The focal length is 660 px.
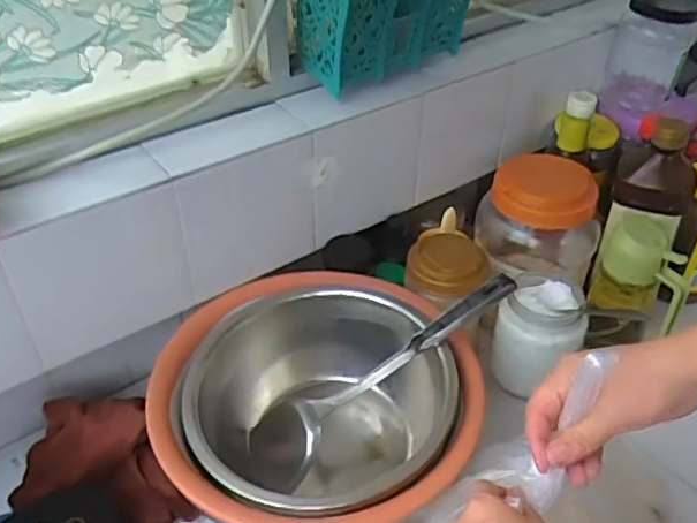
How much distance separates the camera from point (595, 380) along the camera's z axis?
43.2cm

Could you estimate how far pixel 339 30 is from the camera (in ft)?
2.067

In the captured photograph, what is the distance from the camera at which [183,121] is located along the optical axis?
2.103ft

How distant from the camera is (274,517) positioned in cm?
50.0

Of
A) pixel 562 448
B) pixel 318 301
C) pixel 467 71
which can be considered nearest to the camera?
pixel 562 448

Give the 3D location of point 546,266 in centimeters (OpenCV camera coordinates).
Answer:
(27.2, 0.7, 90.3)

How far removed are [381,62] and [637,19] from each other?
0.385 meters

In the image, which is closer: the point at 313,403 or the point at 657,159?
the point at 313,403

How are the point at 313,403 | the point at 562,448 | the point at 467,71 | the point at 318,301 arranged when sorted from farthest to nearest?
the point at 467,71, the point at 318,301, the point at 313,403, the point at 562,448

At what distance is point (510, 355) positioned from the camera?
0.703 m

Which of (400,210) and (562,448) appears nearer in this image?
(562,448)

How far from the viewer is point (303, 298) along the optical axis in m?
0.677

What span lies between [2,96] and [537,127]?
25.42 inches

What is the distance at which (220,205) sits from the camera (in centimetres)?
63.7

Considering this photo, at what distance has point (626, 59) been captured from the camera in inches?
35.56

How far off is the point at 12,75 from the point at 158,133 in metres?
0.127

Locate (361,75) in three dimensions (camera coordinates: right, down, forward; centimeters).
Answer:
(1.3, -19.6, 69.6)

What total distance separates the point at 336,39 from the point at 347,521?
433mm

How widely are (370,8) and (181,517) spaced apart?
51.1cm

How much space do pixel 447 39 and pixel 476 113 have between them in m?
0.092

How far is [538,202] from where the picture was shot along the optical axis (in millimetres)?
713

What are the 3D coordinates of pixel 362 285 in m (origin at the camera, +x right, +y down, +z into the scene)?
(0.015, 0.025, 0.706)

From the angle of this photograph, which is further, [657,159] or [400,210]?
[400,210]
